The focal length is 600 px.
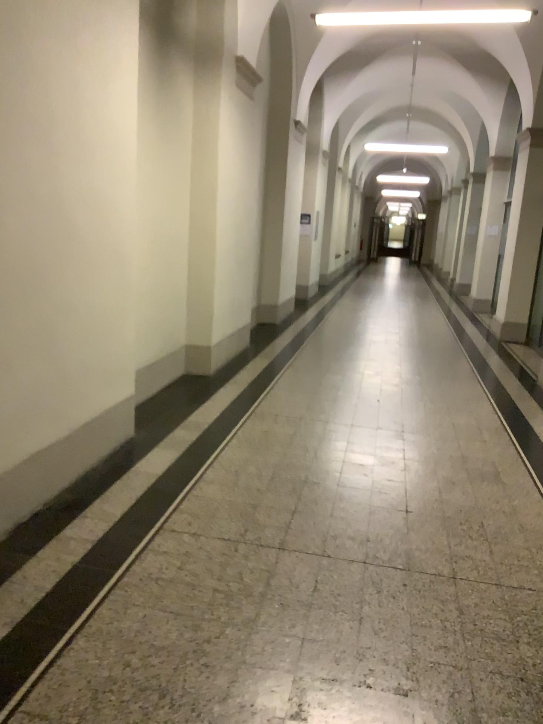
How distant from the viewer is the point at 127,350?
4102mm

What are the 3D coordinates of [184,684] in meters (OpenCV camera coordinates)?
(-0.29, 1.09, 2.00)

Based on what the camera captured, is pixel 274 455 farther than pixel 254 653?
Yes

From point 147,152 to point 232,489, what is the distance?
8.74ft

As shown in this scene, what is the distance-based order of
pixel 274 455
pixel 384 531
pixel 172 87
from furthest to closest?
pixel 172 87 > pixel 274 455 > pixel 384 531

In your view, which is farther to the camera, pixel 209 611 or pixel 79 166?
pixel 79 166

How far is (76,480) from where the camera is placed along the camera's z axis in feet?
11.3

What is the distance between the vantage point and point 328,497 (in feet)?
11.4

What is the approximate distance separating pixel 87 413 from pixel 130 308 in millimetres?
961

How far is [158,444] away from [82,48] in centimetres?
244

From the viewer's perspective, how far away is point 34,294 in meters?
2.87

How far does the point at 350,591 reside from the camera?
259 centimetres

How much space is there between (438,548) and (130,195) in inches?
110

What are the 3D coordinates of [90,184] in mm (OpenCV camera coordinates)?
(-985, -932, 3311)

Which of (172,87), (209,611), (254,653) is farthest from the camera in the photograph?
(172,87)

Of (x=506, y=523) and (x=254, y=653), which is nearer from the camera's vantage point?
(x=254, y=653)

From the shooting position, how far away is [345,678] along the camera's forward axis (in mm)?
2080

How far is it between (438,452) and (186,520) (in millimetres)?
2000

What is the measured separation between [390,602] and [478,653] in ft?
1.29

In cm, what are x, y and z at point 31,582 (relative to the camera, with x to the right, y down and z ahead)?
(-98, 94, 249)

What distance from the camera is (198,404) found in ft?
16.4

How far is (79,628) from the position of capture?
2.24m

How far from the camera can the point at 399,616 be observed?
2.44 meters
